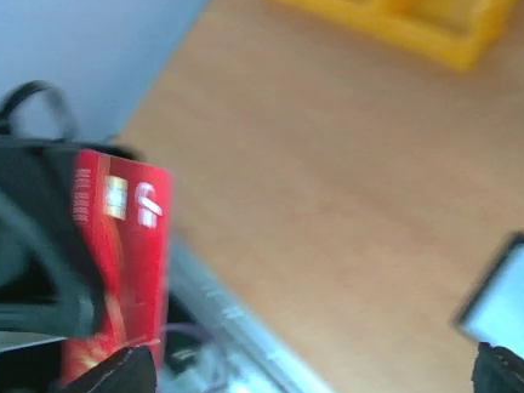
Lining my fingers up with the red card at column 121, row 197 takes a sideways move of 6 centimetres to the left.
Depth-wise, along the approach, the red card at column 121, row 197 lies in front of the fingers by 5 centimetres.
